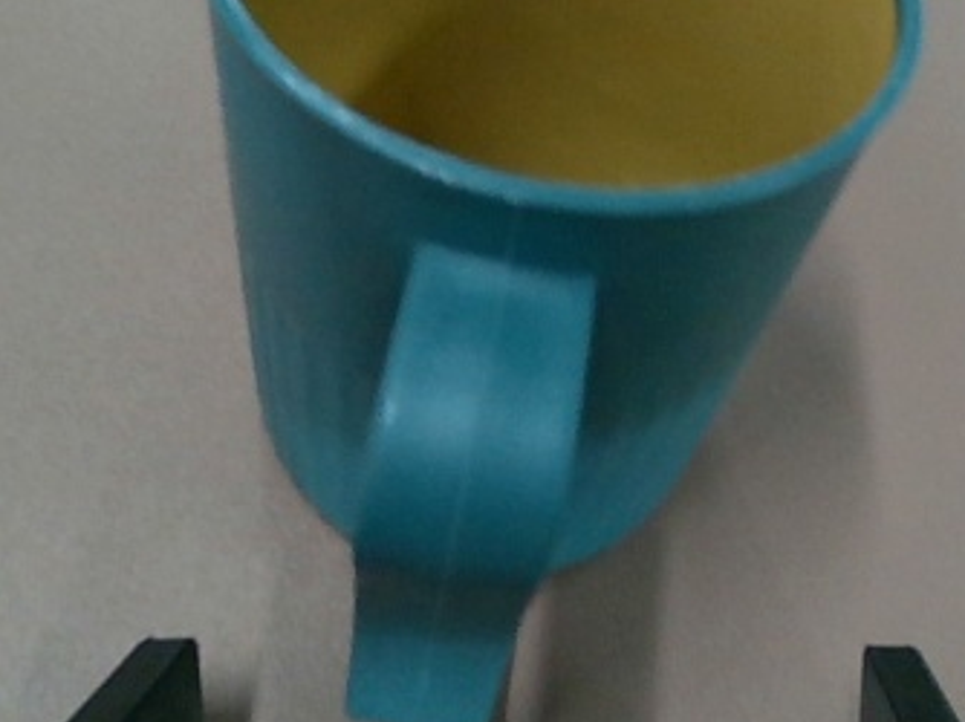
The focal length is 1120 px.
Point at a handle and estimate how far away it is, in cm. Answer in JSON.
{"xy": [472, 446], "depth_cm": 9.6}
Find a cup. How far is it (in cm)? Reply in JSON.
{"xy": [570, 27], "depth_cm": 17.4}
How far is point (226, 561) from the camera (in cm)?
16.5
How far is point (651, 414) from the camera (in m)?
0.135
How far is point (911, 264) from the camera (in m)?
0.229
